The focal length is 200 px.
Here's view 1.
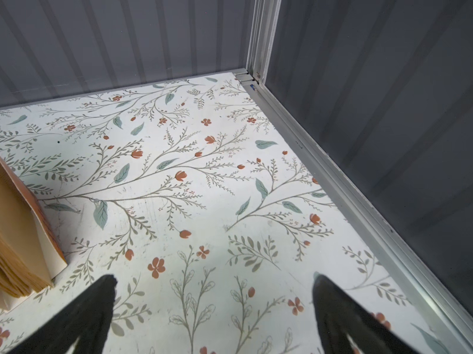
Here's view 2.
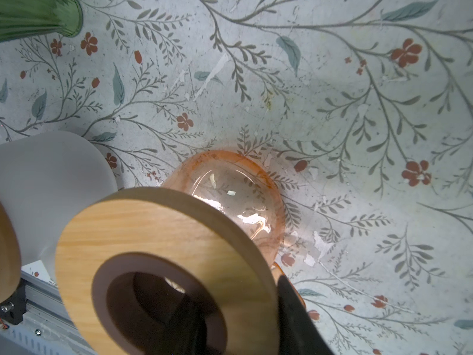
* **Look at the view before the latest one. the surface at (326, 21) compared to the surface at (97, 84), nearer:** the surface at (326, 21)
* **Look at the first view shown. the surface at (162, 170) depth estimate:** 25.3 cm
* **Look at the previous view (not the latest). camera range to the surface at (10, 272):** 13.5 cm
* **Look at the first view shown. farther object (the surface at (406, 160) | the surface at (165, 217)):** the surface at (406, 160)
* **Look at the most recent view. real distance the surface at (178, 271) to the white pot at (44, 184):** 13.2 cm
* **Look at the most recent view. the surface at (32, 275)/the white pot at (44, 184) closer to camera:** the white pot at (44, 184)
